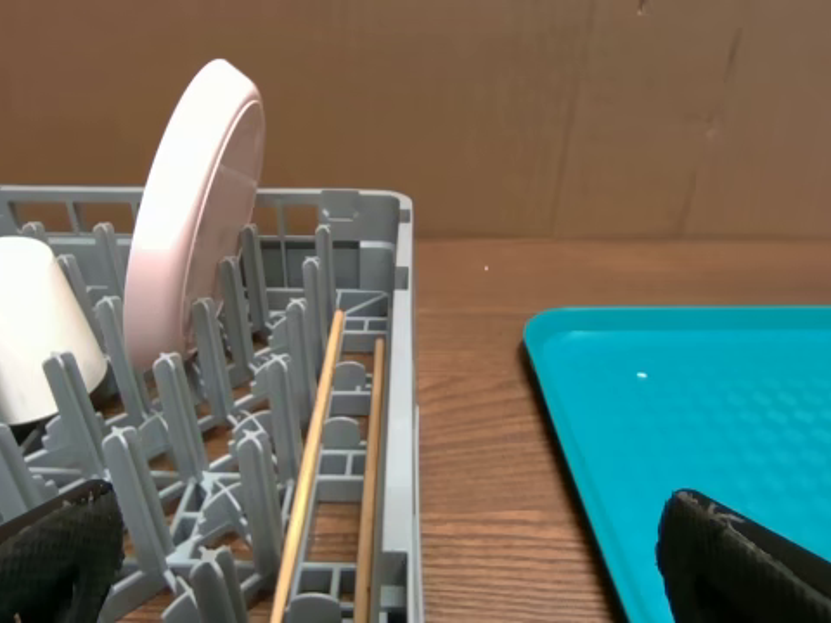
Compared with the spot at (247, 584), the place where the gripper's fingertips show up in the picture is higher.
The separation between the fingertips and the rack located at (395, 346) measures 15.4 centimetres.
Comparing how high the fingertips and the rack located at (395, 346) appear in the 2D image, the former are lower.
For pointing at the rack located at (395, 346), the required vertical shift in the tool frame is down.
